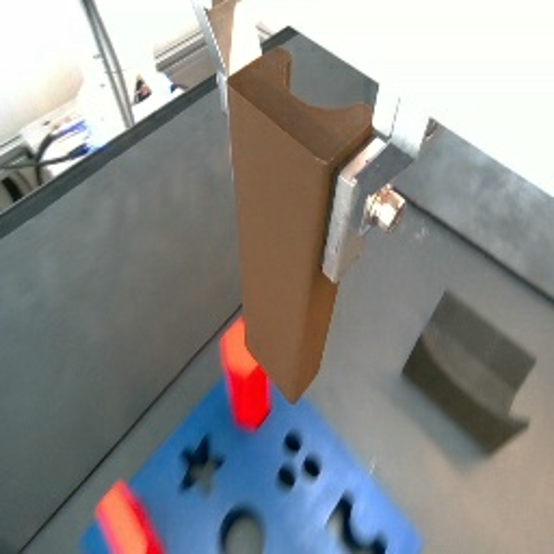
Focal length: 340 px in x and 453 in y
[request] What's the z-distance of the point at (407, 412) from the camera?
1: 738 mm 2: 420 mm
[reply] 2
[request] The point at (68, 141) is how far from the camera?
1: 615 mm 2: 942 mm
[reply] 1
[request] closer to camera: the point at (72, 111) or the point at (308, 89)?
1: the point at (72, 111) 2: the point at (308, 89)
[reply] 2
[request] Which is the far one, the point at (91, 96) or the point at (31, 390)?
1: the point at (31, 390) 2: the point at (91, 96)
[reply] 2
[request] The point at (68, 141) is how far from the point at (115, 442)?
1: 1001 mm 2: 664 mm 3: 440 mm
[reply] 3
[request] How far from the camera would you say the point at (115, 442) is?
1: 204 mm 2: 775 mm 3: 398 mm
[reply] 3
